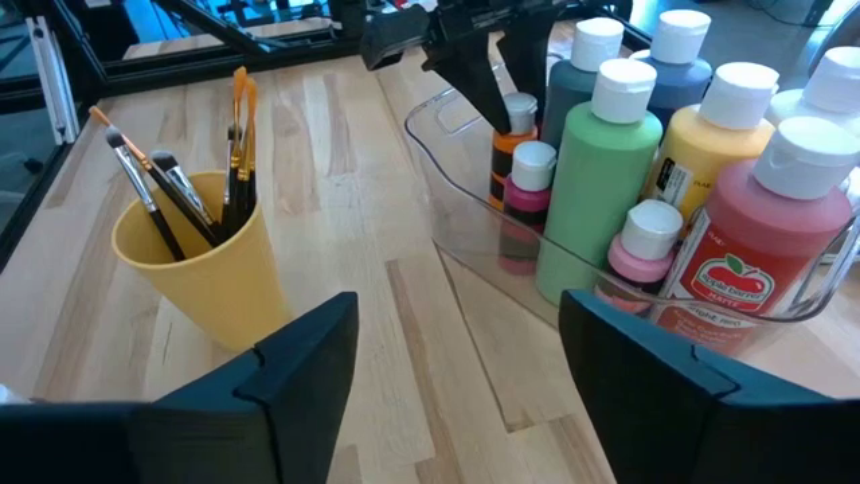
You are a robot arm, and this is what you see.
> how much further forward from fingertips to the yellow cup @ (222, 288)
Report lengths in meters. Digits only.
0.127
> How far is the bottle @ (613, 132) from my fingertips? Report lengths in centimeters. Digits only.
15.4
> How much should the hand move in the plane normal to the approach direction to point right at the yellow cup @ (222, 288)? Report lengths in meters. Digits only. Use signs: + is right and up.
-0.128, -0.057
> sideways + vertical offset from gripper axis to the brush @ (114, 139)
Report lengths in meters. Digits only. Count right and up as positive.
-0.187, 0.023
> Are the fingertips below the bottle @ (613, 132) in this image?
yes
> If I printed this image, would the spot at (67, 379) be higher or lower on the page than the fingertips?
lower
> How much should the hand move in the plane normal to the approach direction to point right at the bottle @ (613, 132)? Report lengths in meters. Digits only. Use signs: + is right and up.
0.081, 0.030
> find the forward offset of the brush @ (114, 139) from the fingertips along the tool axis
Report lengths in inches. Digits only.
6.0
